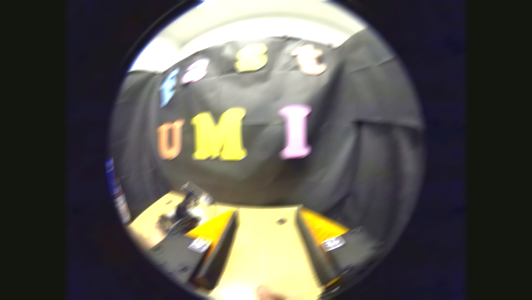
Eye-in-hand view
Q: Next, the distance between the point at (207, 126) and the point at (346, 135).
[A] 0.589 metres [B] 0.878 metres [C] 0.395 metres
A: B
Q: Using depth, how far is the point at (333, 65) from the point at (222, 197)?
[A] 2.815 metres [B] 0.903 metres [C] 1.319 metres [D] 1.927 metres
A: C
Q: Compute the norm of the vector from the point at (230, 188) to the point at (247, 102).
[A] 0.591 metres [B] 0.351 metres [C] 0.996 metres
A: A
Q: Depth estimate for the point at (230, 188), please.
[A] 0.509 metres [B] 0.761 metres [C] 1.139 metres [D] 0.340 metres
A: B
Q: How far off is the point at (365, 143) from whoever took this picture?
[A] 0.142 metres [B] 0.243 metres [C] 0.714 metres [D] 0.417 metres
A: C
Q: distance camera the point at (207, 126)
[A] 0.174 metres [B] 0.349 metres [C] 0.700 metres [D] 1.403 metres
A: C
